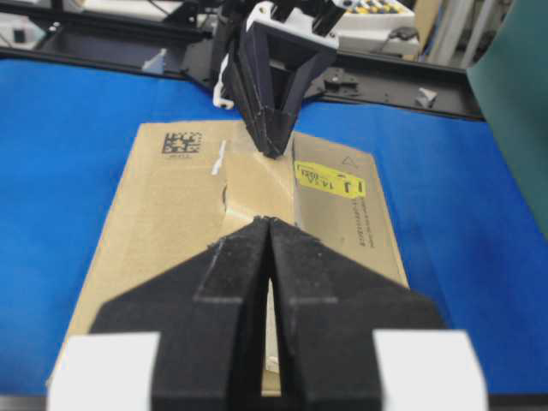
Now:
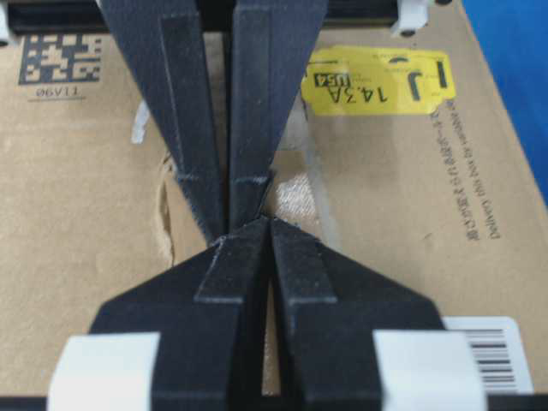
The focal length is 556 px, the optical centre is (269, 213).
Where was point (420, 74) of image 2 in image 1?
[350, 184]
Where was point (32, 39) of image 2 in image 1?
[169, 137]
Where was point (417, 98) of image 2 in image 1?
[347, 192]
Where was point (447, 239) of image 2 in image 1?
[351, 243]
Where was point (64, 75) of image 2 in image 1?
[182, 150]
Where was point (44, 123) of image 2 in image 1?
[172, 166]
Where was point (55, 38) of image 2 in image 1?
[179, 136]
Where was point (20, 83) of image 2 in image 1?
[162, 152]
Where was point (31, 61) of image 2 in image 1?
[168, 144]
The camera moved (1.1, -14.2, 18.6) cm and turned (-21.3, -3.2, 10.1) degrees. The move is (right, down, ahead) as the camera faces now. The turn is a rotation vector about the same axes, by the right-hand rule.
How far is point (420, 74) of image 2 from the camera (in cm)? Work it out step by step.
In image 1: (350, 184)
Lens distortion: small
Without the rotation = (350, 184) rotated by (21.3, 3.2, -10.1) degrees = (365, -57)
Parallax in y = -57 - 74 = -131 px
Pixels from centre = -57 - 213 = -270 px
Depth = (focal length * move down - pixels from centre * move ahead) / parallax = (556 * (-14.2) - (-270) * 18.6) / (-131) = (-7895.2 - (-5022)) / (-131) = -2873.2 / (-131) = 21.9 cm
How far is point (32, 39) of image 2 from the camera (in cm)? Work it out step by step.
In image 1: (169, 137)
Lens distortion: small
Without the rotation = (169, 137) rotated by (21.3, 3.2, -10.1) degrees = (158, -74)
Parallax in x = 158 - 32 = 126 px
Pixels from centre = 158 - 269 = -111 px
Depth = (focal length * move right - pixels from centre * move ahead) / parallax = (556 * 1.1 - (-111) * 18.6) / 126 = (611.6 - (-2064.6)) / 126 = 2676.2 / 126 = 21.2 cm
